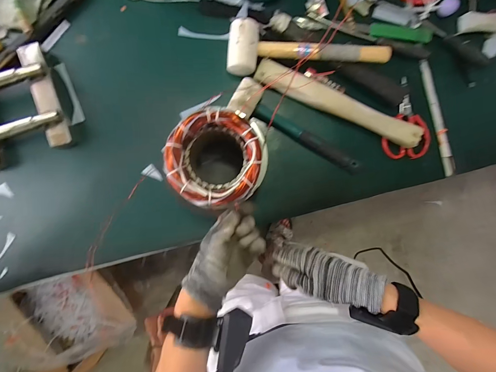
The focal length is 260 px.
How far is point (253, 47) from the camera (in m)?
0.474
